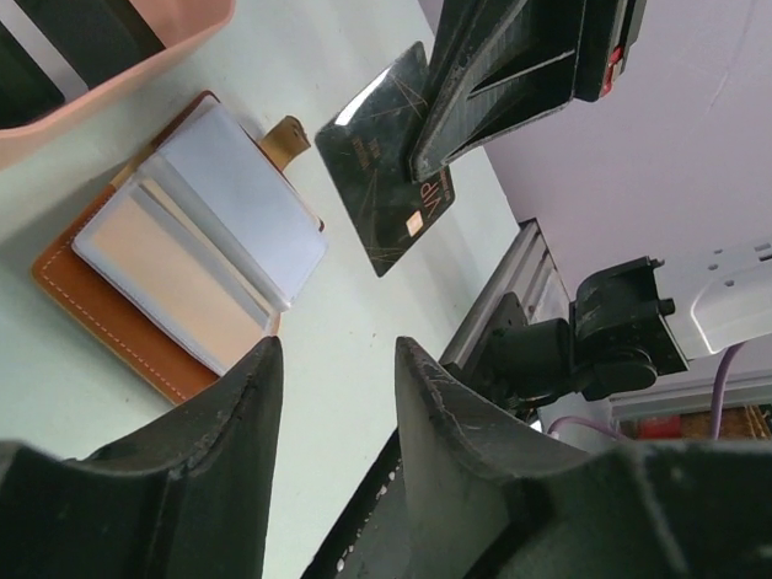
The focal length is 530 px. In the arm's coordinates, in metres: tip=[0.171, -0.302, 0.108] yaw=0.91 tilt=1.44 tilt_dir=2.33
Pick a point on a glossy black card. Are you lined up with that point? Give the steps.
Glossy black card: at (396, 204)
Spot straight below the gripper: (140, 410)
Offset right in the image ~ 0.042 m
Offset up in the image ~ 0.075 m
Image right, in the arm's axes = (cos(yaw), sin(yaw)) = (cos(0.91), sin(0.91)) = (0.614, 0.790)
Image up, in the arm's axes = (-sin(yaw), cos(yaw)) = (-0.790, 0.614)
Move = offset right * image right + offset up * image up = 0.042 * (0.614, 0.790) + 0.075 * (-0.790, 0.614) = (-0.033, 0.079) m
Goal = tip + move = (0.171, -0.302) + (-0.033, 0.079) = (0.138, -0.223) m
Distance to move = sqrt((-0.033)**2 + 0.079**2) = 0.086 m
Lined up (within 0.02 m)? 0.086 >= 0.02, so no
